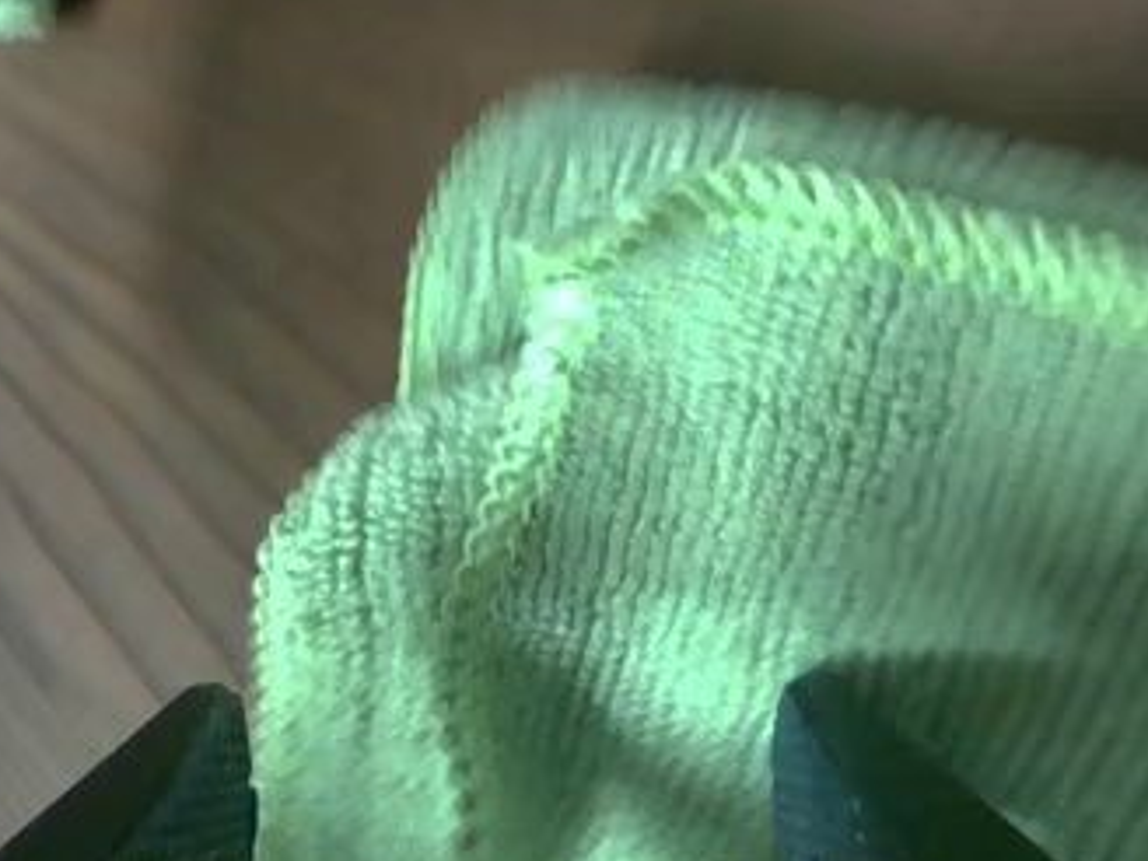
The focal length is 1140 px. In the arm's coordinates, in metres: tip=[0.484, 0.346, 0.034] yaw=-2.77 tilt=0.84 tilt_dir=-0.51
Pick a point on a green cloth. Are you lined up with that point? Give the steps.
Green cloth: at (1030, 428)
Where the gripper would land, going straight down: (635, 738)
Gap right in the image ≈ 0.039 m
Gap up in the image ≈ 0.029 m
Image right, in the arm's axes = (cos(yaw), sin(yaw)) = (cos(-2.77), sin(-2.77)) = (-0.932, -0.363)
Image up, in the arm's axes = (-sin(yaw), cos(yaw)) = (0.363, -0.932)
Move = gap right * image right + gap up * image up = 0.039 * (-0.932, -0.363) + 0.029 * (0.363, -0.932) = (-0.026, -0.041) m
Goal = tip + move = (0.484, 0.346) + (-0.026, -0.041) = (0.458, 0.305) m
Distance to move = sqrt((-0.026)^2 + (-0.041)^2) = 0.049 m
Lined up (within 0.02 m)? 0.049 >= 0.02, so no
